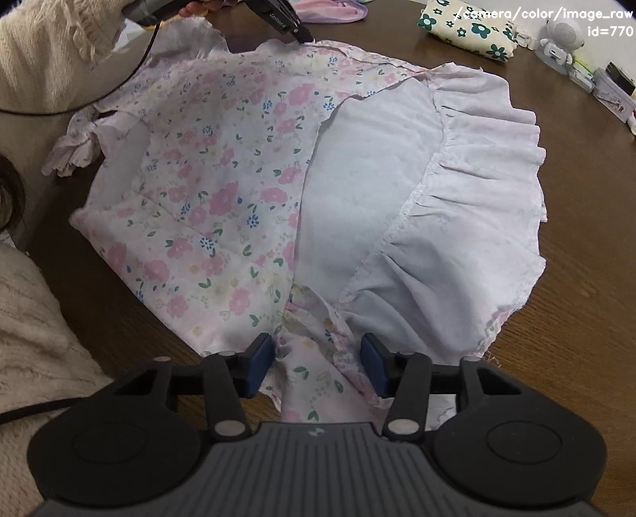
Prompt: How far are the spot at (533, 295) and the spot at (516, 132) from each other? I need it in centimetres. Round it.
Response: 13 centimetres

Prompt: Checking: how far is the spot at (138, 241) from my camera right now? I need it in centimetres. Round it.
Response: 19 centimetres

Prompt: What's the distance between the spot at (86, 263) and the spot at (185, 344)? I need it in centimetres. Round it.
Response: 13 centimetres

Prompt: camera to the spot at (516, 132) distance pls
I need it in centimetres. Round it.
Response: 18 centimetres

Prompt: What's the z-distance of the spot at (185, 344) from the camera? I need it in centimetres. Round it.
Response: 17 centimetres

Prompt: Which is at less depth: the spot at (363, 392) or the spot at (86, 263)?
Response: the spot at (363, 392)

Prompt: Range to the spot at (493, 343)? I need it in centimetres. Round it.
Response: 16 centimetres

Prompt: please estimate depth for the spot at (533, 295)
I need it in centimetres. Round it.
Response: 17 centimetres

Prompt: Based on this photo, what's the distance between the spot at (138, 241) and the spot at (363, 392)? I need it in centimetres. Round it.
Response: 18 centimetres

